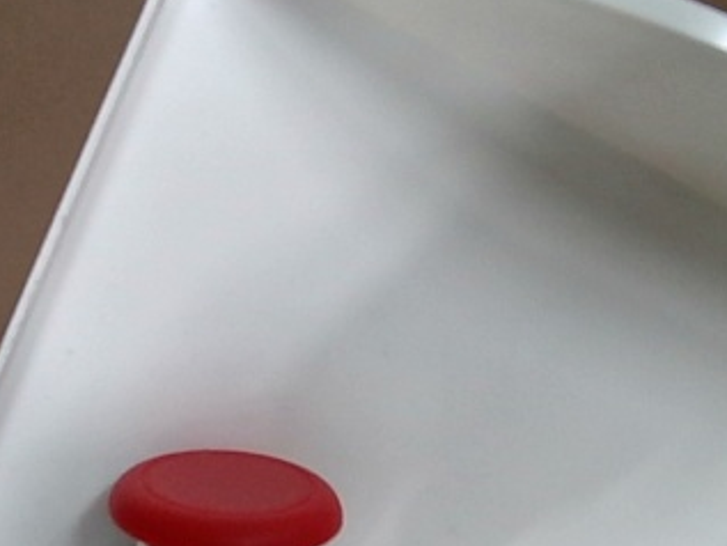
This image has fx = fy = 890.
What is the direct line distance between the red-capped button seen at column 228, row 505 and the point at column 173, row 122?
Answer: ~0.062 m
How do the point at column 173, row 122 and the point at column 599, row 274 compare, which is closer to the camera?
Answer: the point at column 173, row 122
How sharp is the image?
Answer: Slightly soft and blurry
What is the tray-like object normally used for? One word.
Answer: Holding
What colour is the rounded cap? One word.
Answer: Red
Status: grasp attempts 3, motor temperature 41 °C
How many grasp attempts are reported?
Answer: The status reports 3 grasp attempts.
